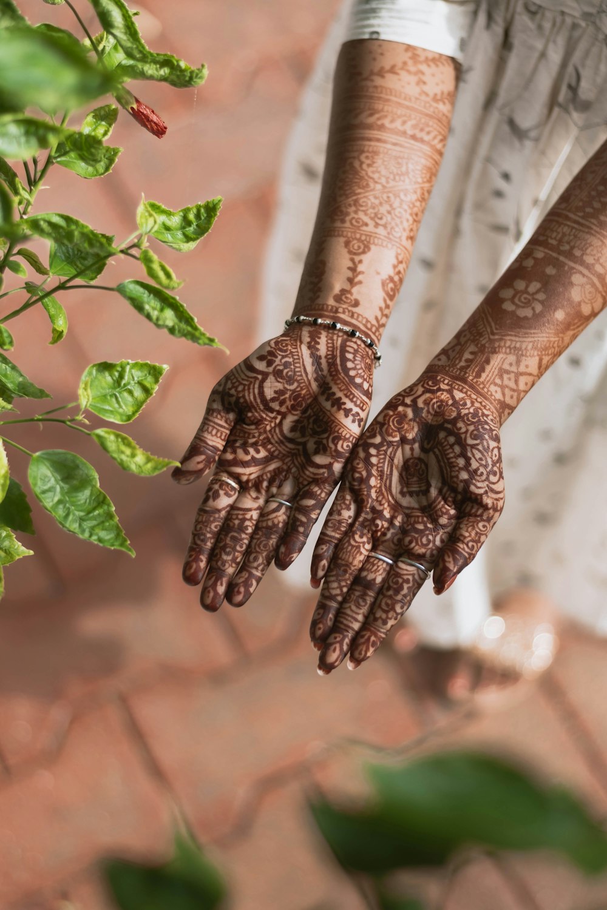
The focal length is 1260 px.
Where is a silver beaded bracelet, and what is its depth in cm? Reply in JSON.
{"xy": [339, 329], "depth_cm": 82.4}
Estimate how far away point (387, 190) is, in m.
0.846
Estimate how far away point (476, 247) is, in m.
0.917
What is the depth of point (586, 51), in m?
0.817
